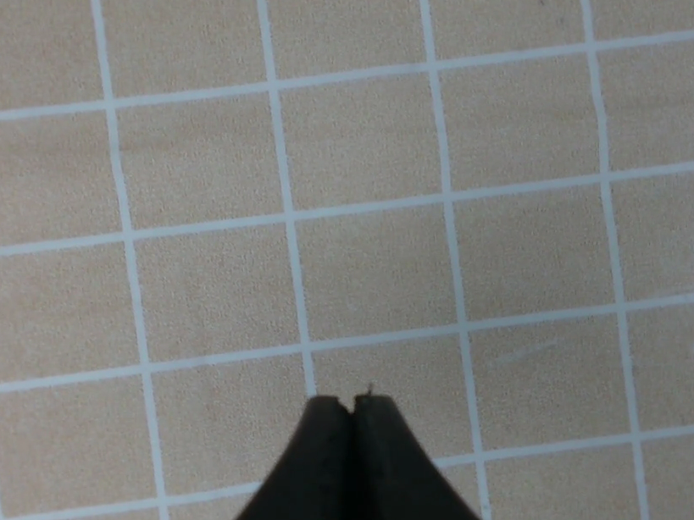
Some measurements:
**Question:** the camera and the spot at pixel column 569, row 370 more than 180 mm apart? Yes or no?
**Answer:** Yes.

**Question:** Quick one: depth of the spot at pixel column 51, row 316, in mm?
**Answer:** 221

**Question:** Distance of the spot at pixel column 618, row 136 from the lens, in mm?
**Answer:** 231

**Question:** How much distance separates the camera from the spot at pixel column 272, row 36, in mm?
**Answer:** 224

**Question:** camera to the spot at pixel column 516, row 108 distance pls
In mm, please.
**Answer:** 229

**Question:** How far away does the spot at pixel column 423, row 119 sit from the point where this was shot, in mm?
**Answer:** 227

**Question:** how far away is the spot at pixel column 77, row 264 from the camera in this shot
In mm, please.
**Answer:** 221

